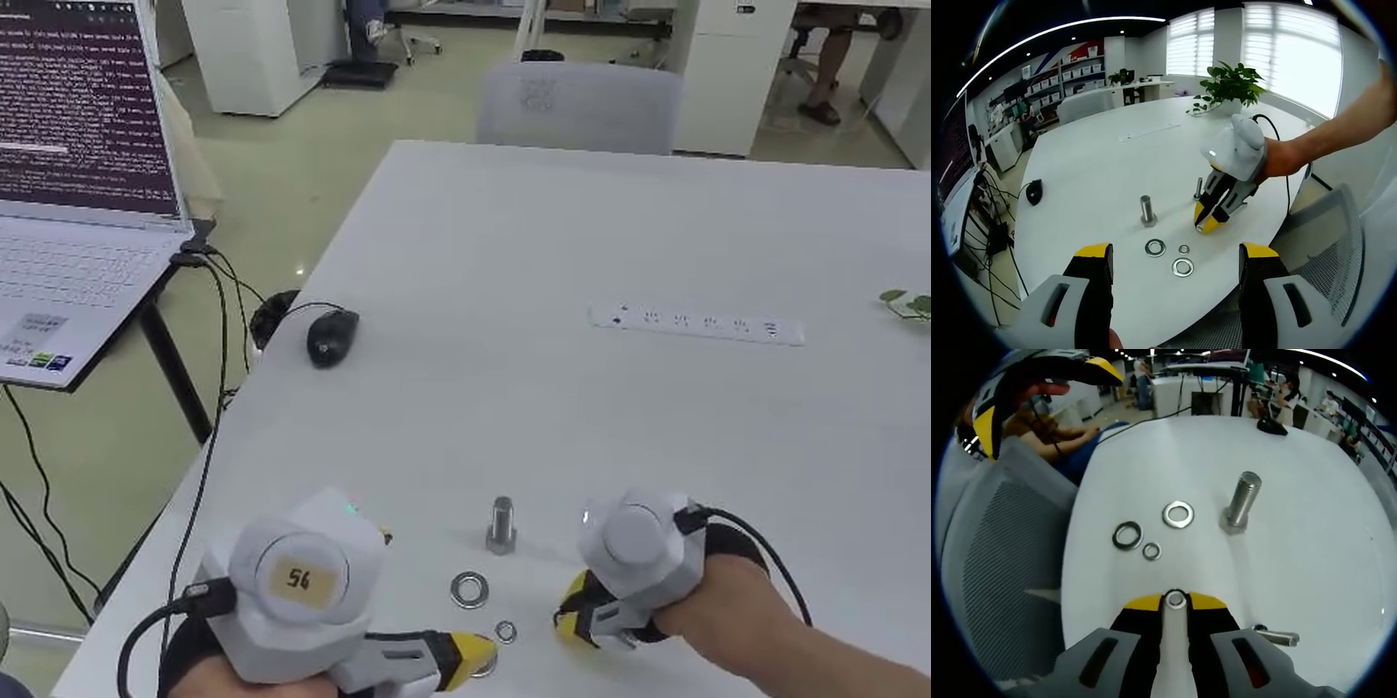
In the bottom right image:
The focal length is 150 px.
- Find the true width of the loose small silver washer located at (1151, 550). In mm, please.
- 19 mm
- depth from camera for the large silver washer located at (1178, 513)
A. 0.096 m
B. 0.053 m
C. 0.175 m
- C
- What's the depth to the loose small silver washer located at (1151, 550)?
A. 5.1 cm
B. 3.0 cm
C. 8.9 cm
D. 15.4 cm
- D
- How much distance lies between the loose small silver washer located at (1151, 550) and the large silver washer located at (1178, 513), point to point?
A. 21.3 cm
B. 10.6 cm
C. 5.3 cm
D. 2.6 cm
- C
